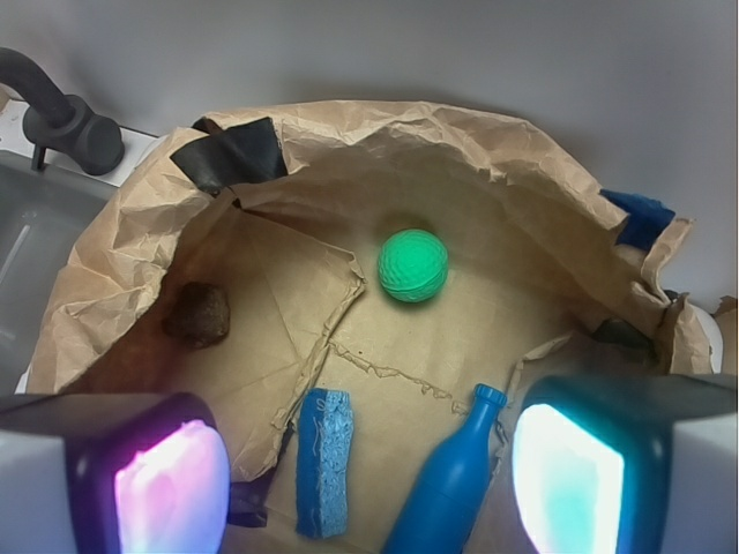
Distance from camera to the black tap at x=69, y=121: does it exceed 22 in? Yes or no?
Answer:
no
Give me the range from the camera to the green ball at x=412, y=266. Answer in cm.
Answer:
roughly 20.1 cm
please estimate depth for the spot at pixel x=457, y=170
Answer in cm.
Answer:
roughly 17.5 cm
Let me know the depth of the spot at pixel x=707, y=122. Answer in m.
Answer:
roughly 0.134 m
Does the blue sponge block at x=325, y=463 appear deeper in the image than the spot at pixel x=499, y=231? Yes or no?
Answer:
no
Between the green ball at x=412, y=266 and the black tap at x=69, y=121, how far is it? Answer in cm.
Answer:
roughly 24.5 cm
